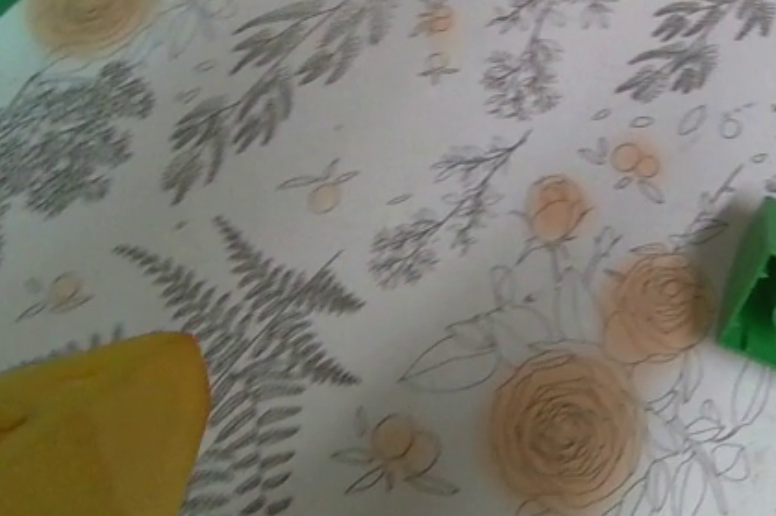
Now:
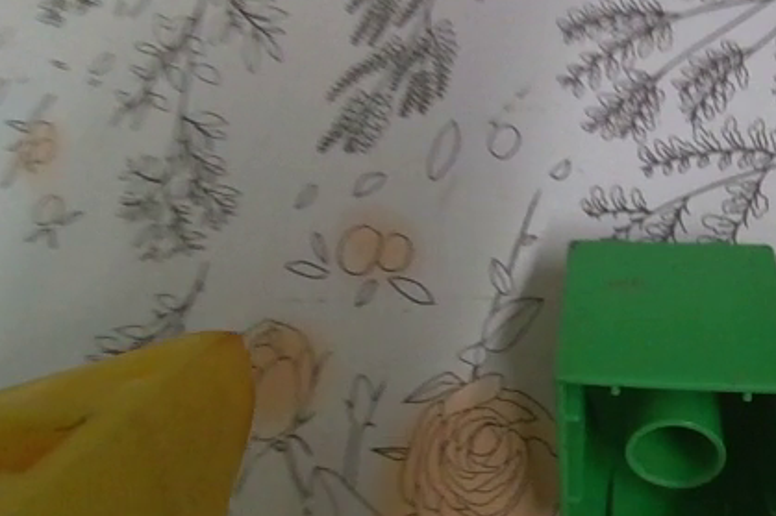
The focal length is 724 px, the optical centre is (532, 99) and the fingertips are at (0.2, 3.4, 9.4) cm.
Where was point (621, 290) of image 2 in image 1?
out of view
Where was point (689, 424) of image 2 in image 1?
out of view
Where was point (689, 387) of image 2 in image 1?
out of view
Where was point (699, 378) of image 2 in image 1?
out of view
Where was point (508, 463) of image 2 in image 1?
[681, 305]
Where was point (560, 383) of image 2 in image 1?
[764, 254]
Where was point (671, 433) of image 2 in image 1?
out of view
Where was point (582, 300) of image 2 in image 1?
out of view
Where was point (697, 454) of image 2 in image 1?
out of view
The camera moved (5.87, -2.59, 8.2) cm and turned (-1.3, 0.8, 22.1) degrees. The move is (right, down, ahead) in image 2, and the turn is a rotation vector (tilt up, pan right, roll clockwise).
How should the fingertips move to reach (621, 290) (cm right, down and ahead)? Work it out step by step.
Same point in image 1: out of view, so can't triangulate
Depth by eye ≈ 10.3 cm
Right of the camera = (x - centre x) · depth / focal length = (621 - 532) · 10.3 / 724 = 1.3 cm
Down from the camera = (y - centre y) · depth / focal length = (290 - 99) · 10.3 / 724 = 2.7 cm
From the fingertips = (right, down, depth) - fingertips = (1.3, 2.7, 10.3) - (0.2, 3.4, 9.4) = (1.1, -0.7, 0.9) cm
Is that point where the fingertips would close? maybe
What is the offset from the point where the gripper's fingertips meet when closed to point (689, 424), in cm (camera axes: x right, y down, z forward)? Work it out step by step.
Same point in image 1: out of view, so can't triangulate
Depth by eye ≈ 9.2 cm
Right of the camera = (x - centre x) · depth / focal length = (689 - 532) · 9.2 / 724 = 2.0 cm
Down from the camera = (y - centre y) · depth / focal length = (424 - 99) · 9.2 / 724 = 4.1 cm
From the fingertips = (right, down, depth) - fingertips = (2.0, 4.1, 9.2) - (0.2, 3.4, 9.4) = (1.8, 0.7, -0.2) cm
Is that point where the fingertips would close? yes
